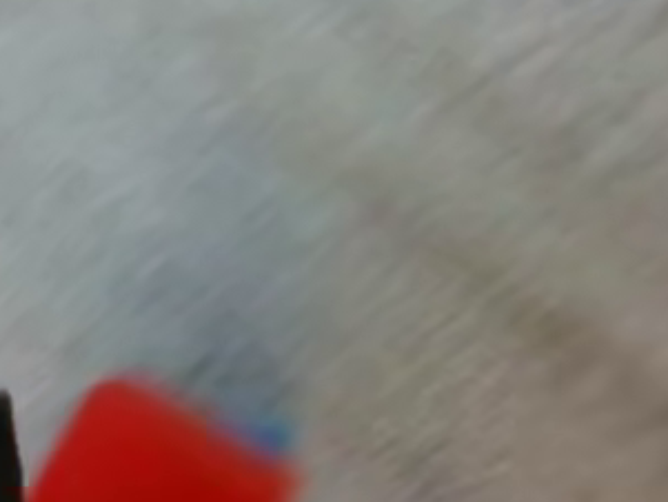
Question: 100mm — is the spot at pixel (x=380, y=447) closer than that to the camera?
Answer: Nope.

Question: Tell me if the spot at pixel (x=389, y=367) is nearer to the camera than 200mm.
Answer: Nope.

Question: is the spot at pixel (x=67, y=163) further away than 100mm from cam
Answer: Yep.

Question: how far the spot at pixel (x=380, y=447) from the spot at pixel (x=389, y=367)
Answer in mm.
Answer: 17mm.

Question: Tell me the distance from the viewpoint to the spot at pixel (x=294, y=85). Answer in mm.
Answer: 299mm.

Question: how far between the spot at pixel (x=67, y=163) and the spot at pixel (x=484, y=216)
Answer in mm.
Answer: 94mm.

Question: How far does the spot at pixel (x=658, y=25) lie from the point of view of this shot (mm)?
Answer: 295mm.

